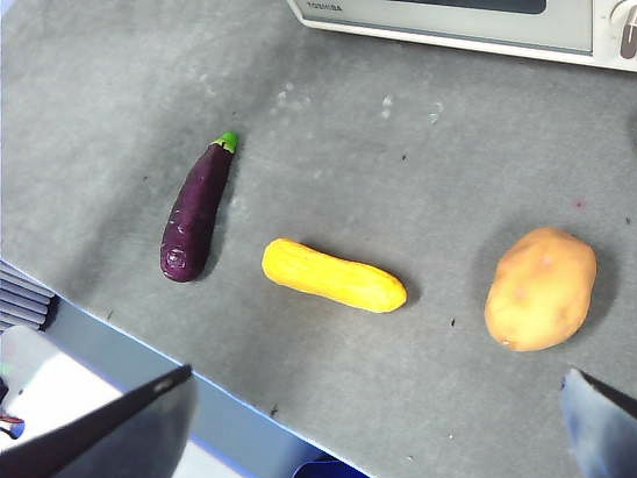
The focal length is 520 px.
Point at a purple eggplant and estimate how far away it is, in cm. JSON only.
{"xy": [199, 209], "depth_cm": 49.3}
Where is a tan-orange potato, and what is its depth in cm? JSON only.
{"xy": [541, 290], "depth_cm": 32.9}
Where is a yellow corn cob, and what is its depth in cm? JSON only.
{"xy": [334, 276], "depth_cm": 41.2}
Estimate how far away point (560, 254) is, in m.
0.34
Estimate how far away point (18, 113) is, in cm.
70.0
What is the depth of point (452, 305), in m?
0.41
